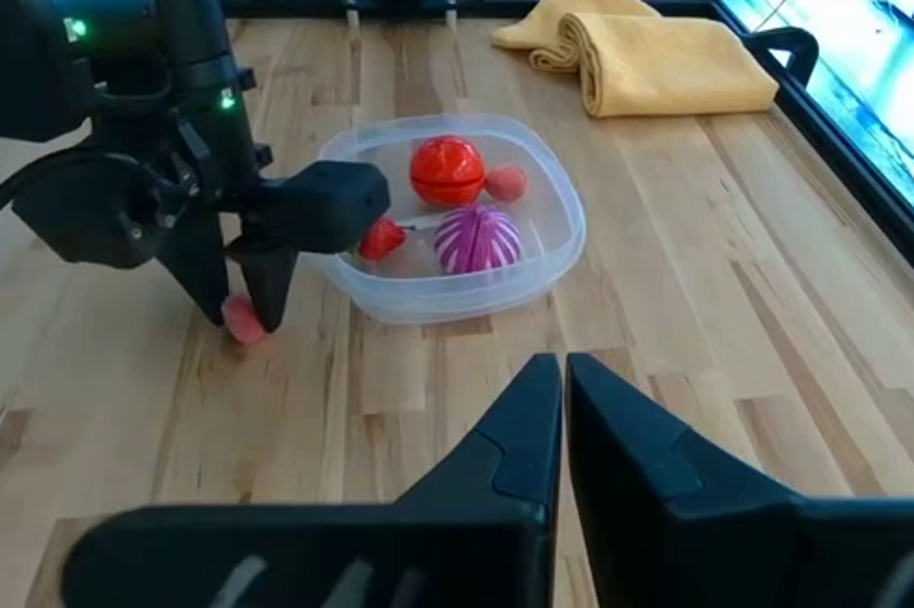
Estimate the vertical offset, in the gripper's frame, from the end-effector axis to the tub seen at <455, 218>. Move 4.7 centimetres down.
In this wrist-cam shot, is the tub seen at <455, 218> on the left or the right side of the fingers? Looks like left.
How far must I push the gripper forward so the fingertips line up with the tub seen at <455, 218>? Roughly 28.6 centimetres ahead of the tips.
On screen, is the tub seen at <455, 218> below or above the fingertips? The tub seen at <455, 218> appears above the fingertips in the camera image.
